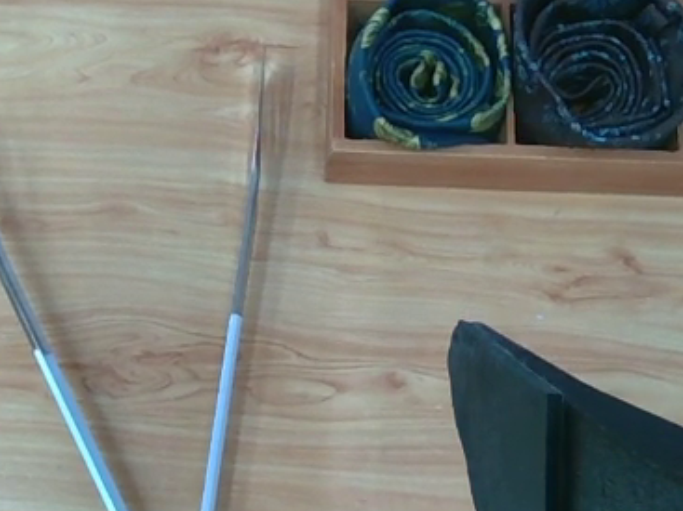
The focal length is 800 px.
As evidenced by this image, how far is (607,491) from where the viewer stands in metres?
0.090

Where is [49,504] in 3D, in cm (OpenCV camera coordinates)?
(-14.6, 12.5, 38.7)

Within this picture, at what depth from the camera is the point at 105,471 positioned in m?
0.390

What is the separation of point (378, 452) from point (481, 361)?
28.4 cm

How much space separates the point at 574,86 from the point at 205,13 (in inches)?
8.32

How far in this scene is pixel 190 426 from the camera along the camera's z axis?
40.3cm

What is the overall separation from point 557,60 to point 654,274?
124 mm

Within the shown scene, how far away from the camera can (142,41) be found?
459 millimetres

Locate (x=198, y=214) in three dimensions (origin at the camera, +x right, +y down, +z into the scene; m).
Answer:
(-0.079, -0.022, 0.433)

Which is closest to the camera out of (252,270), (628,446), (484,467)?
(628,446)

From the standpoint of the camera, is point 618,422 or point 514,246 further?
point 514,246

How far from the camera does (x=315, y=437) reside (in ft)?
1.333

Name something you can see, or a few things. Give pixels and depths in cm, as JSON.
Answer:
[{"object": "wooden compartment box", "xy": [657, 173], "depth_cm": 42.2}]

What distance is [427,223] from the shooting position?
1.448 feet

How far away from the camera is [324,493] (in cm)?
40.0

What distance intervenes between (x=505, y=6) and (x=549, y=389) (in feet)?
1.162

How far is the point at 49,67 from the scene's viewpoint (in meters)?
0.450

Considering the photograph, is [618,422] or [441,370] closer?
[618,422]
